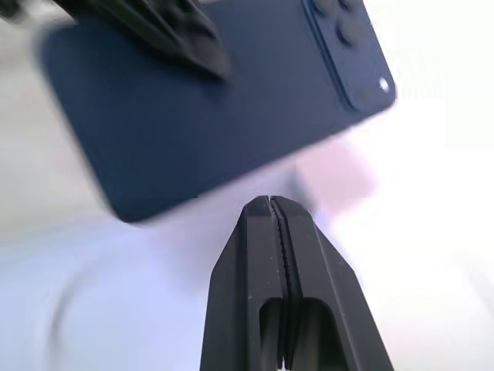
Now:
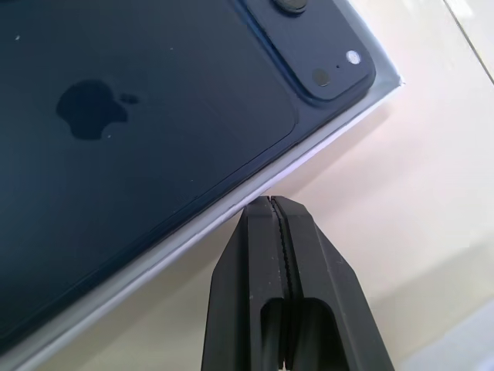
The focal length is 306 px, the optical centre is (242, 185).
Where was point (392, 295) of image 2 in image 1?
out of view
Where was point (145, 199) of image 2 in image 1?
out of view
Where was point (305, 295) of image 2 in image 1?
on the gripper
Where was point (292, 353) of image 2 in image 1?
on the gripper
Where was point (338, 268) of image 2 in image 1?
on the gripper
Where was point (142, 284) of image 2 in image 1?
out of view
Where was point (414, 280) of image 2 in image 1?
out of view
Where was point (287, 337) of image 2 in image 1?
on the gripper
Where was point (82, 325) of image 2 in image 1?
out of view
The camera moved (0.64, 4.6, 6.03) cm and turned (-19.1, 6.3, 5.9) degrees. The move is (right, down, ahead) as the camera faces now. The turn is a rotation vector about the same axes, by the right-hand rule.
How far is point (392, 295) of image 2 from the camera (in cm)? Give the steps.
In image 1: out of view, so can't triangulate
Depth by eye ≈ 11.9 cm
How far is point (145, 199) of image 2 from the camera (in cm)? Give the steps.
In image 1: out of view, so can't triangulate
Depth by eye ≈ 8.1 cm
